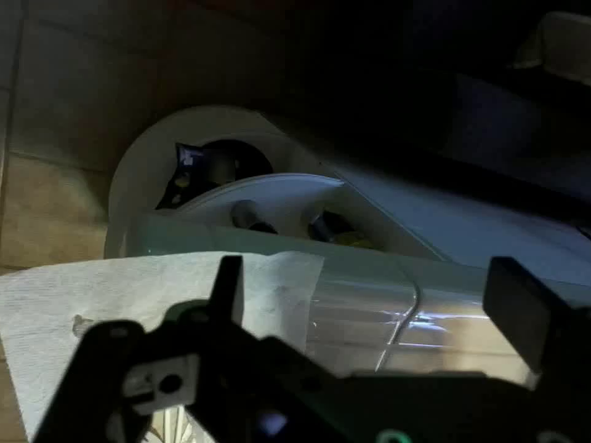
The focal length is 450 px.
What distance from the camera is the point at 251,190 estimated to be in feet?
2.038

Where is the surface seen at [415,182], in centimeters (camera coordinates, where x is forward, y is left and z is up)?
(82.7, -21.7, 7.1)

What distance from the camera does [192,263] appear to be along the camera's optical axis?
258mm

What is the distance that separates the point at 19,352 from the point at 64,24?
3.142 feet

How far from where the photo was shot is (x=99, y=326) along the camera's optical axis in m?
0.107

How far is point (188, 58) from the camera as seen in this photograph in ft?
3.586

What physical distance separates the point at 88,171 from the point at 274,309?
98.8 centimetres

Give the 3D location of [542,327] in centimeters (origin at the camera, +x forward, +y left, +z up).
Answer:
(13.0, -6.9, -3.0)

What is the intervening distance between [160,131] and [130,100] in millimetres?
169

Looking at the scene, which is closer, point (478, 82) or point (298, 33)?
point (478, 82)

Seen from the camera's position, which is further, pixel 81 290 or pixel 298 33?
pixel 298 33

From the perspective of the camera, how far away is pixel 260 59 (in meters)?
1.152

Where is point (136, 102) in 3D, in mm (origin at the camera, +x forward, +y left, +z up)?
(1093, 390, 292)

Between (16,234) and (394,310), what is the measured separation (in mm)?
1119

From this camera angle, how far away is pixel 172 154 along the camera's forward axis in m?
0.809

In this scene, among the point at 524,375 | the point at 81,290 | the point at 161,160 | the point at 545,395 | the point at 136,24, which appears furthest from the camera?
the point at 136,24

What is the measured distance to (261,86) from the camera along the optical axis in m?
1.176

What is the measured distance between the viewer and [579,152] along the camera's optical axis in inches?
30.08

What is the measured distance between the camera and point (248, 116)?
99.7 cm

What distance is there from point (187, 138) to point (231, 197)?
0.346 meters

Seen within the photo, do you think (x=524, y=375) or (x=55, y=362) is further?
(x=524, y=375)

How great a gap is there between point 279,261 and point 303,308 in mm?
51

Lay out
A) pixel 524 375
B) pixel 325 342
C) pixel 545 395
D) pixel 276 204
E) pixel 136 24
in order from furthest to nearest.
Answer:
1. pixel 136 24
2. pixel 276 204
3. pixel 524 375
4. pixel 325 342
5. pixel 545 395
